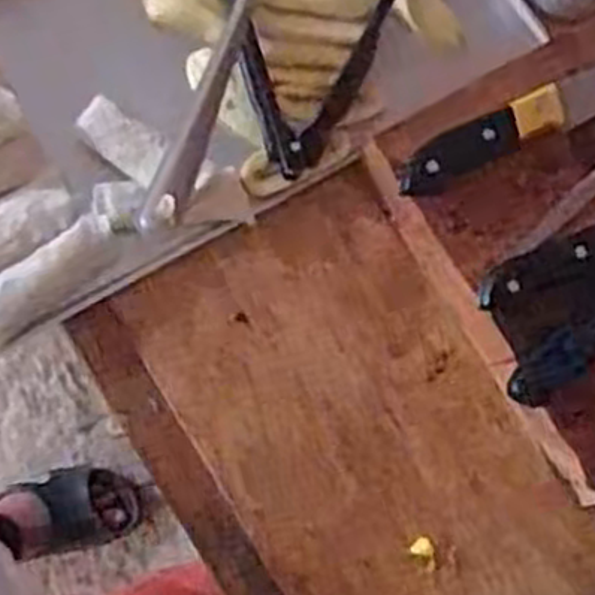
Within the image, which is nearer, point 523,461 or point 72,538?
point 523,461

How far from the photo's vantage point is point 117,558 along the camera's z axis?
1586mm

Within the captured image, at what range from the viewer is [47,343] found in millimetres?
1623

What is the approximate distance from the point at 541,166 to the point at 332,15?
175 millimetres

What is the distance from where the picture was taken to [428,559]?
2.169ft

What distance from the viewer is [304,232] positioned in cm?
69.7

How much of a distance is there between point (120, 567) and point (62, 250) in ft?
3.39

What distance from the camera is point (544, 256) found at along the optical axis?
652 mm

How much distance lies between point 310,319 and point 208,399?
8.5cm

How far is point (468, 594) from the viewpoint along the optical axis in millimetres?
658

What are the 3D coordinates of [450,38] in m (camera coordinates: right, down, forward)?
(0.108, -0.184, 0.760)

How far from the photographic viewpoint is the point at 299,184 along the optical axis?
0.70m

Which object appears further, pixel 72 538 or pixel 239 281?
pixel 72 538

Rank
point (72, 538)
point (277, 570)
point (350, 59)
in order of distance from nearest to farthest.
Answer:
point (277, 570)
point (350, 59)
point (72, 538)

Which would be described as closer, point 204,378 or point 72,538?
point 204,378

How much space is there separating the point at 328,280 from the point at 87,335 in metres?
0.16

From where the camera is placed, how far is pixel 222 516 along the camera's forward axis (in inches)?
25.77

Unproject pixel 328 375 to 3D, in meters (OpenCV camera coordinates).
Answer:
(0.019, 0.050, 0.687)

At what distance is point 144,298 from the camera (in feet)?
2.19

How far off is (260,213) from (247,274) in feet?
0.14

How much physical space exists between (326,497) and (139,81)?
299 millimetres

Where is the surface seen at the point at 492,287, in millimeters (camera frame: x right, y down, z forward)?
(114, -6, 636)

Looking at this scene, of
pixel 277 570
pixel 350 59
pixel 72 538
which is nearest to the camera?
pixel 277 570
